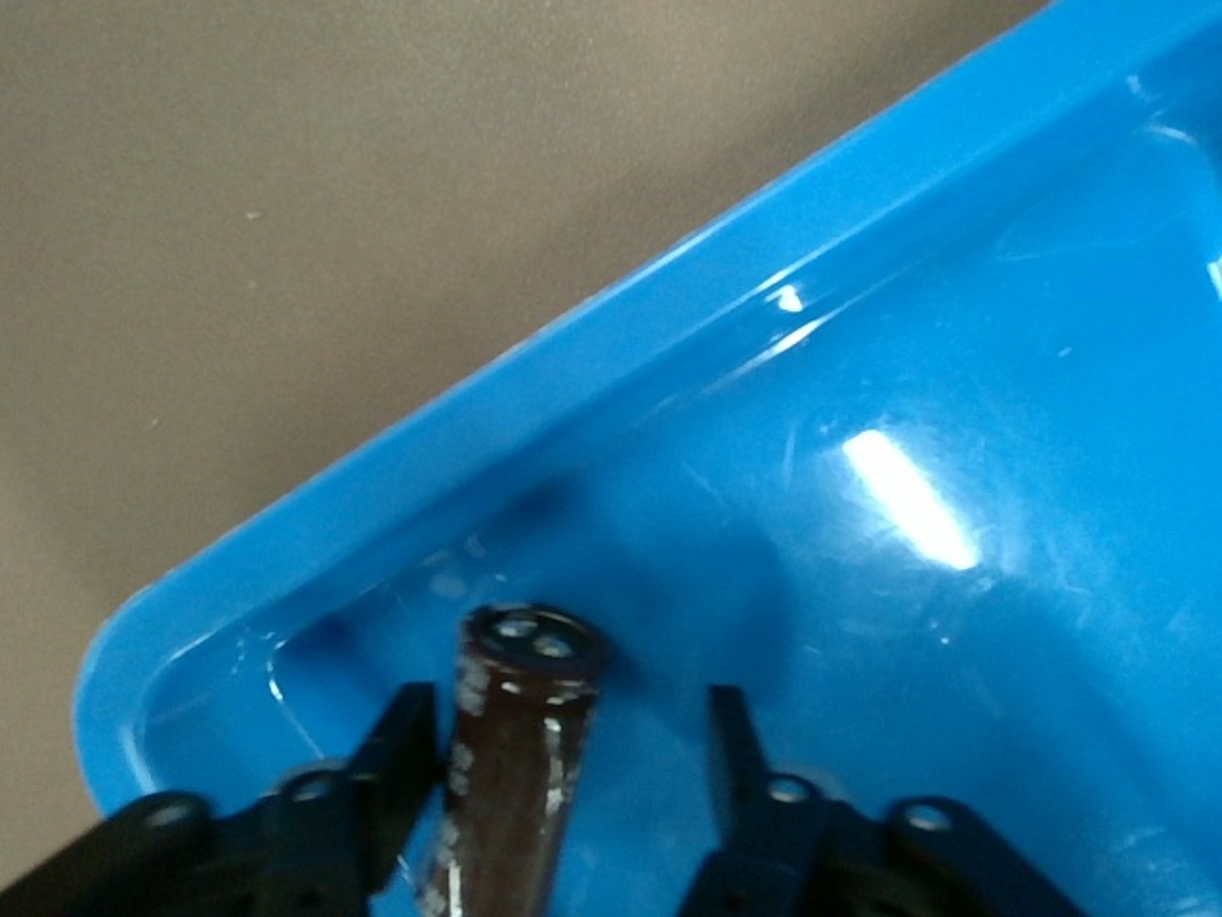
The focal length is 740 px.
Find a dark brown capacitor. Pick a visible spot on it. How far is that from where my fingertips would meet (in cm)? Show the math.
Where the fingertips would meet: at (570, 746), depth ~ 16.4 cm
Dark brown capacitor: at (514, 767), depth ~ 12.7 cm
Forward = object depth - fingertip depth = 12.7 - 16.4 = -3.7 cm
Right of the fingertips ~ -0.7 cm
Down from the fingertips ~ -1.0 cm
Distance = sqrt(forward**2 + right**2 + down**2) = sqrt((-3.7)**2 + (-0.7)**2 + (-1.0)**2) = 3.9 cm
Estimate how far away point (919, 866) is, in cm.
9.7
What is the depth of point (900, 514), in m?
0.147
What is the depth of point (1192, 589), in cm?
14.7
